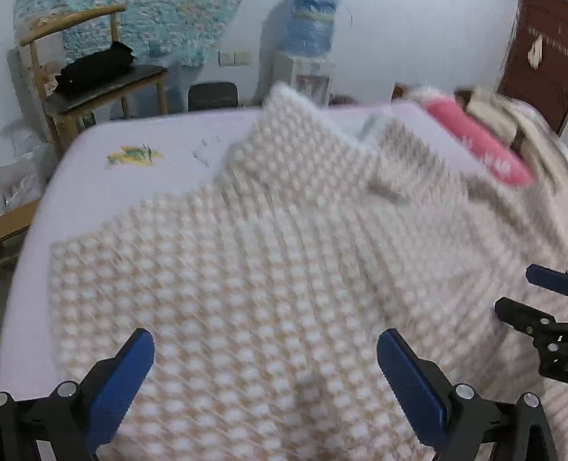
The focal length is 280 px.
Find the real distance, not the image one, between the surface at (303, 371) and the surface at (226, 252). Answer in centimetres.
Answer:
9.0 centimetres
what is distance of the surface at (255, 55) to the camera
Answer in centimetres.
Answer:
132.8 centimetres
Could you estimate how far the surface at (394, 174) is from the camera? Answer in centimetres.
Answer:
26.6 centimetres
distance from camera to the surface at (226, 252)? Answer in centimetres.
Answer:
17.9 centimetres
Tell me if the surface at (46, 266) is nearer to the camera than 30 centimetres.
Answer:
yes
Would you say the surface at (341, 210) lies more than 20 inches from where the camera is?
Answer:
no
